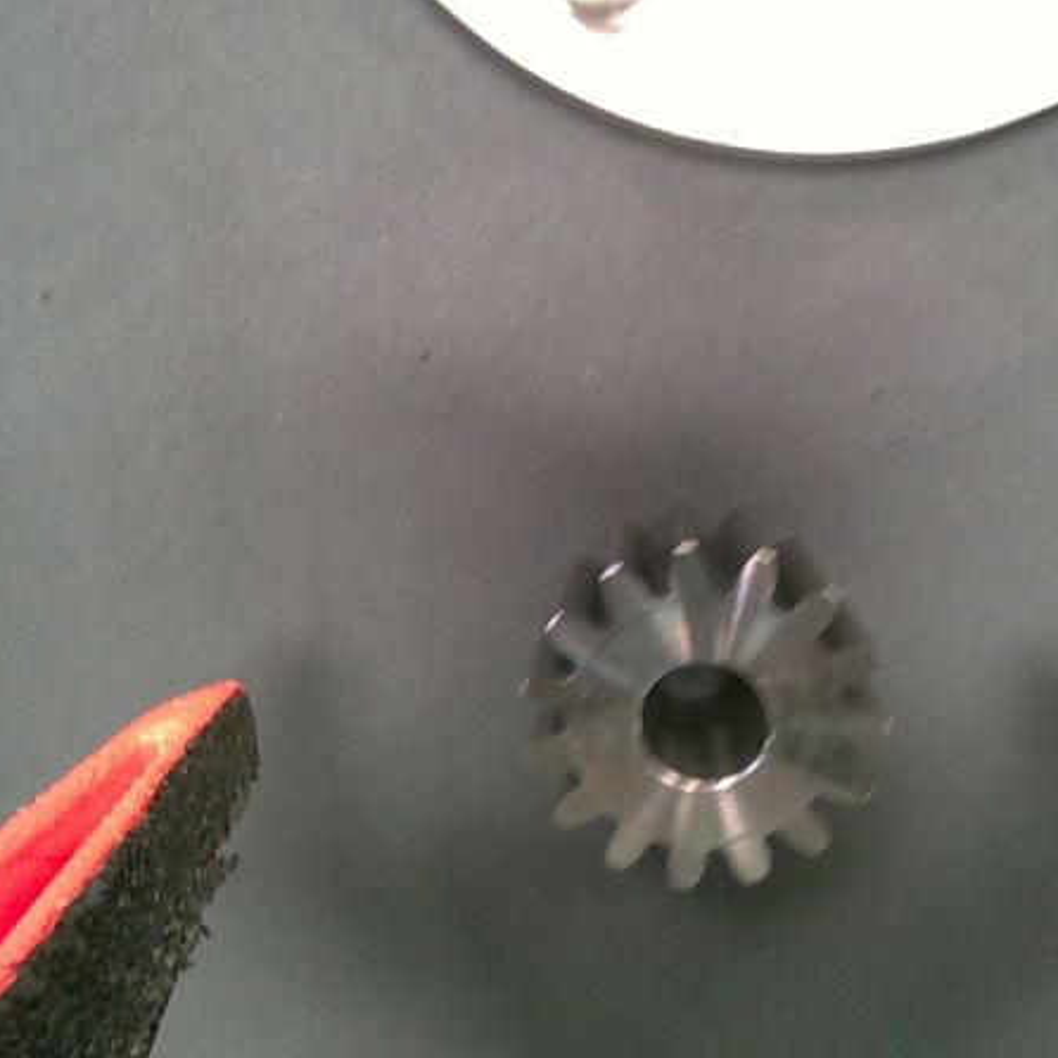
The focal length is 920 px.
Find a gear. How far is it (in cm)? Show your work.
Location: (696, 689)
Edges: (643, 539), (761, 880)
Apparent span = √((761 − 643)² + (880 − 539)²) = 361 px
Physical span ≈ 4.6 cm
Distance = focal length × physical span ÷ apparent span = 920 × 4.6 ÷ 361 = 11.7 cm
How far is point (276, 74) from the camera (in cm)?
11.7
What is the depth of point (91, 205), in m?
0.121
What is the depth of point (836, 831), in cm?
13.3
